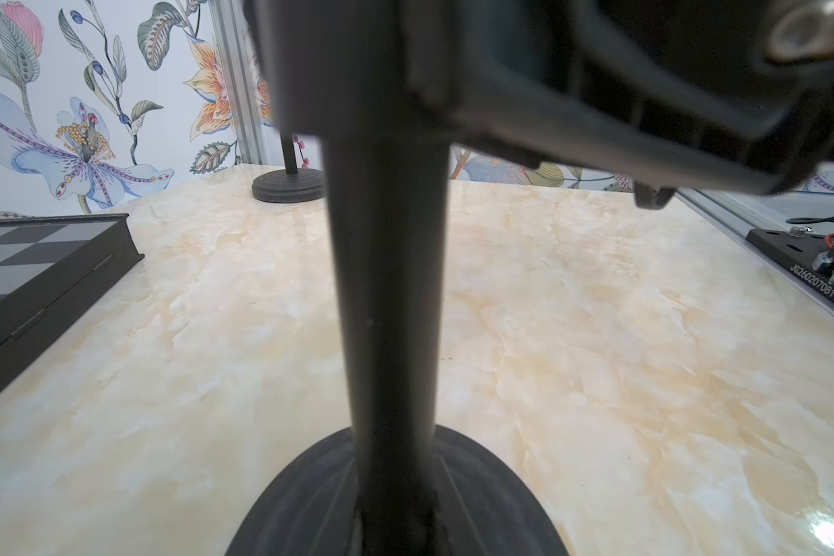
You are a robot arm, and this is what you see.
1. Along the approach vector, what's the offset from the TCP to the chessboard @ <19, 275> (mm)? A rough figure will do. Don't use digits.
One hundred twenty-two millimetres.
2. Looking at the gripper, is the chessboard @ <19, 275> off to its left or its right?
Left.
